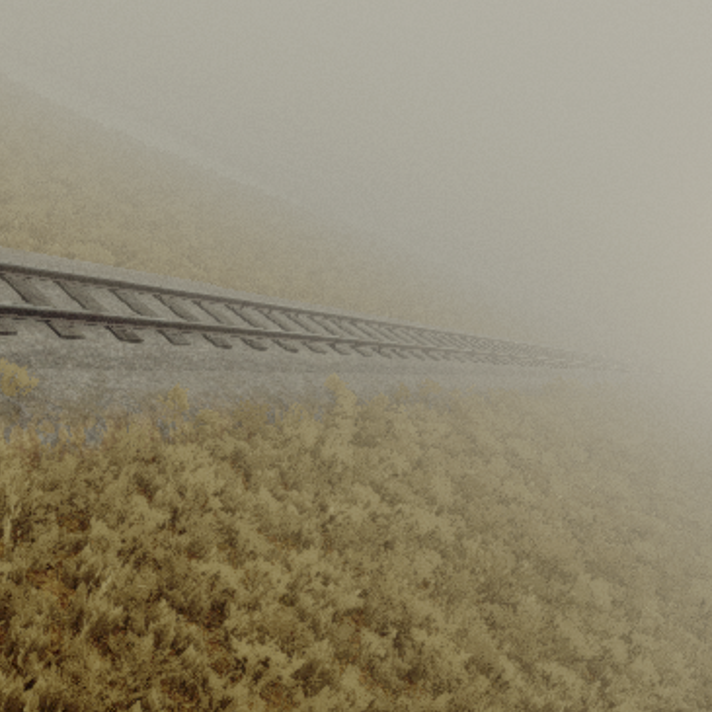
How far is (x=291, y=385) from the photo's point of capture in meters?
11.8

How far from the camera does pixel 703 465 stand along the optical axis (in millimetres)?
27877

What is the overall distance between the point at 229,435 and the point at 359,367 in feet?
19.8

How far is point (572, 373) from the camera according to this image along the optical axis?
3345 cm

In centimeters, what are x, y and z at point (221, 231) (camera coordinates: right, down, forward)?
(-539, -492, 2431)

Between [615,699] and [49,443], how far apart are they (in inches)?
295

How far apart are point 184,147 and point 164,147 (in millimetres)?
9939

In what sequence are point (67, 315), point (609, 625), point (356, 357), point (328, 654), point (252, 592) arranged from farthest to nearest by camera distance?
point (356, 357), point (609, 625), point (67, 315), point (252, 592), point (328, 654)

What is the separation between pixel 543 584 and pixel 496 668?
8.68 feet

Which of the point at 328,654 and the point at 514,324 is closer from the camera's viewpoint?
the point at 328,654

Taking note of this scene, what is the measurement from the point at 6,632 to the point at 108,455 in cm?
249

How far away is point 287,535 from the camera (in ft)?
26.5

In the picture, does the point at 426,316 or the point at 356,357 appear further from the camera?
the point at 426,316

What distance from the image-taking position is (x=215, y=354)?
10.9m

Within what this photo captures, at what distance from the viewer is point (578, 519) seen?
44.6ft

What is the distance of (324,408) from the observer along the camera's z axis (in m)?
11.9

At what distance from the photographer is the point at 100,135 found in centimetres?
3364

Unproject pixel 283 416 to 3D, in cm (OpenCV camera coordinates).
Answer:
(-129, 105, 1073)

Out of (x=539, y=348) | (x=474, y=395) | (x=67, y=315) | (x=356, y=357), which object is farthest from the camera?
(x=539, y=348)

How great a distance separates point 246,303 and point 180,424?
6.18m

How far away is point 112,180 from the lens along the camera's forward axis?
2373cm

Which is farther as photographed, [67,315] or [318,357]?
[318,357]
